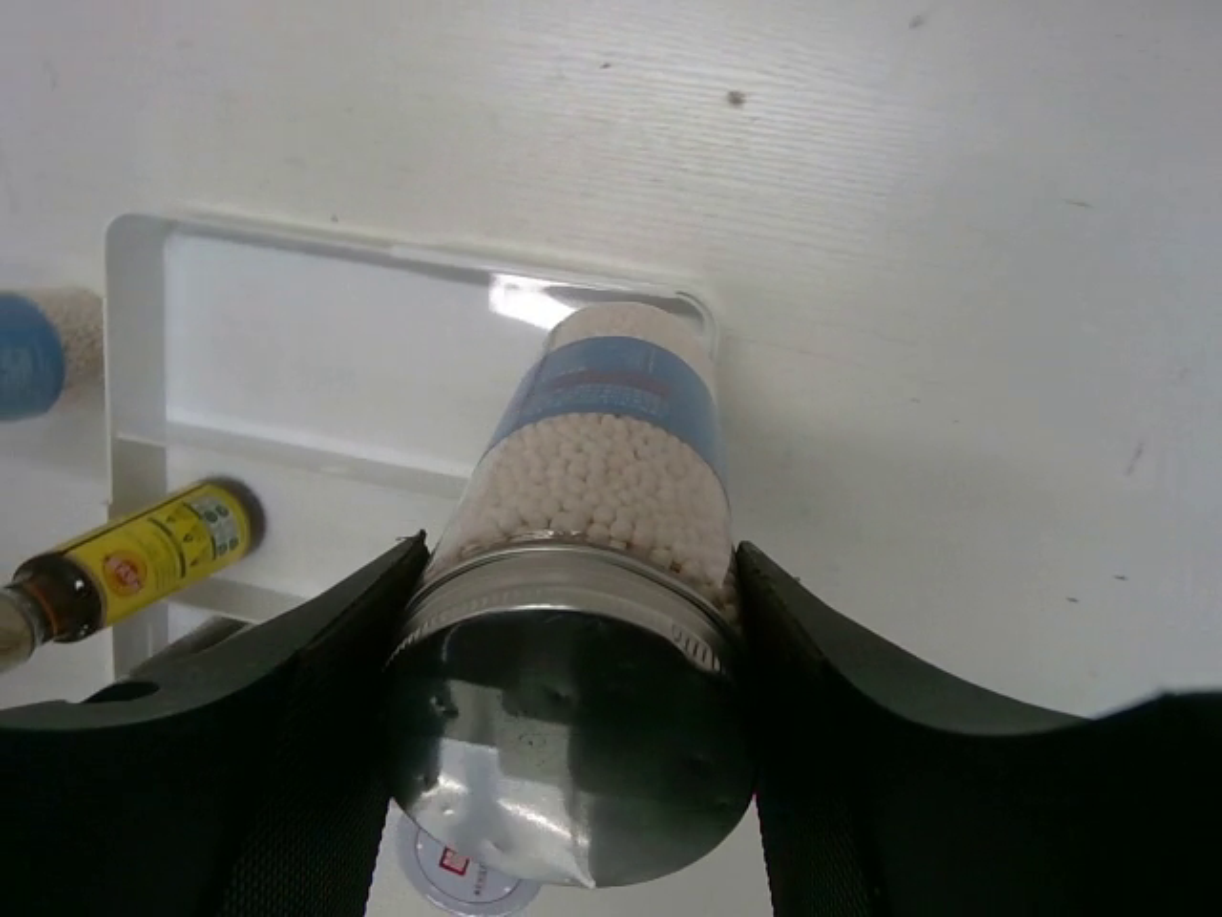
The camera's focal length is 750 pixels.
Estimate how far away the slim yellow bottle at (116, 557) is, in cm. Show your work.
Real size ≈ 3.5 cm
Endpoints: (103, 527), (139, 607)
Size in the image = sqrt((139 - 103)^2 + (607 - 527)^2) = 88 px
Depth = focal length * real size / size in the image = 750 * 3.5 / 88 = 29.8 cm
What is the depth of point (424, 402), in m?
0.35
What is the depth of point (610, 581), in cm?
10.7
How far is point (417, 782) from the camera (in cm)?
11.0
